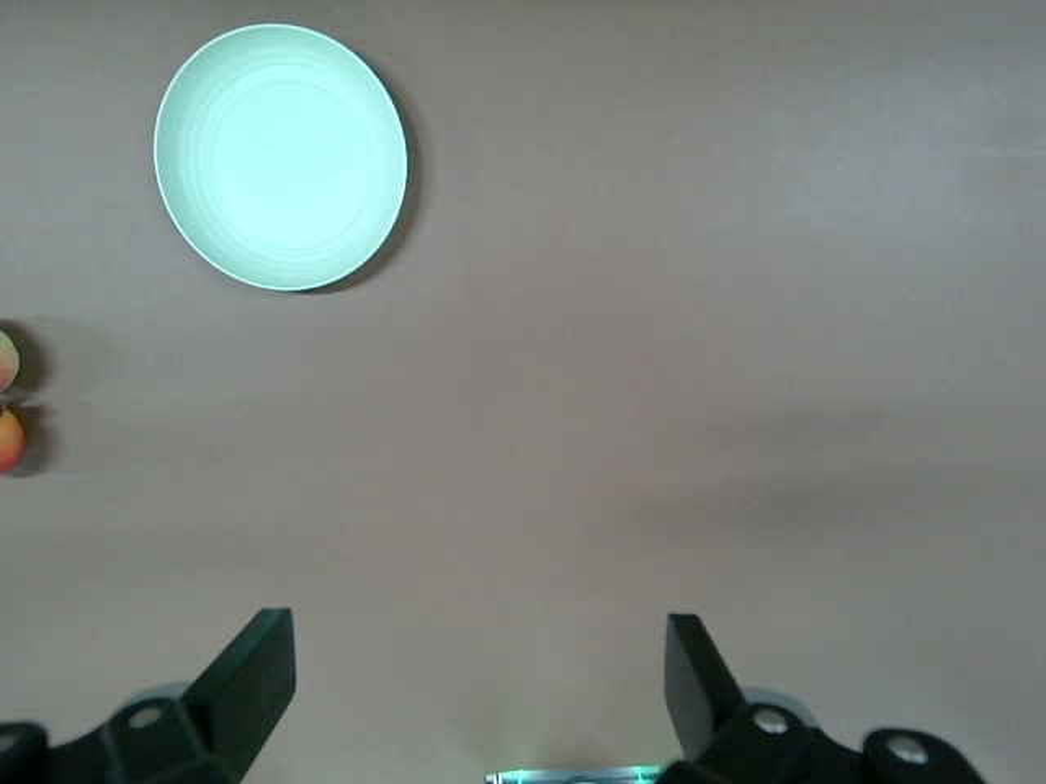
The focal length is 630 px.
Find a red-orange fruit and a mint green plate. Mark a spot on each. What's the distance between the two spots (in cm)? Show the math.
Red-orange fruit: at (7, 440), depth ≈ 59.2 cm
Mint green plate: at (281, 155), depth ≈ 57.8 cm
Offset across the image ≈ 37.4 cm
Depth offset = 59.2 − 57.8 = 1.4 cm
Total distance = √(offset across the image² + depth offset²) = √(37.4² + 1.4²) = 37.4 cm
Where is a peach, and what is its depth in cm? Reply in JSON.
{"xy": [4, 358], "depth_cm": 58.4}
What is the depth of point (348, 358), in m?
0.615
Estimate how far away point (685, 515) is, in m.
0.637
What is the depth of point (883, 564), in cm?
64.3
